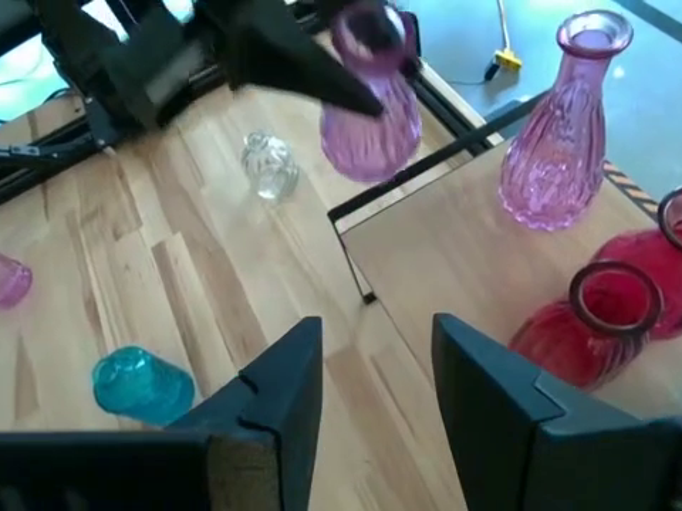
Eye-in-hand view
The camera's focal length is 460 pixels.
> Which one is less deep in the scene, the shelf located at x=468, y=263 or the tall pink vase located at x=560, y=131? Reply in plain English.
Comparing how far the shelf located at x=468, y=263 and the tall pink vase located at x=560, y=131 are from the camera, the nearer is the tall pink vase.
> I'd like the distance from the camera to the pink ribbed vase located at x=368, y=117. Reply in plain English.
Relative to the camera, the pink ribbed vase located at x=368, y=117 sits at a depth of 22.5 centimeters.
> As seen in the photo, which lies farther from the camera: the spot at pixel x=529, y=307 or the spot at pixel x=306, y=91? Reply in plain English.
Depth comparison of the spot at pixel x=529, y=307 and the spot at pixel x=306, y=91: the farther is the spot at pixel x=529, y=307.
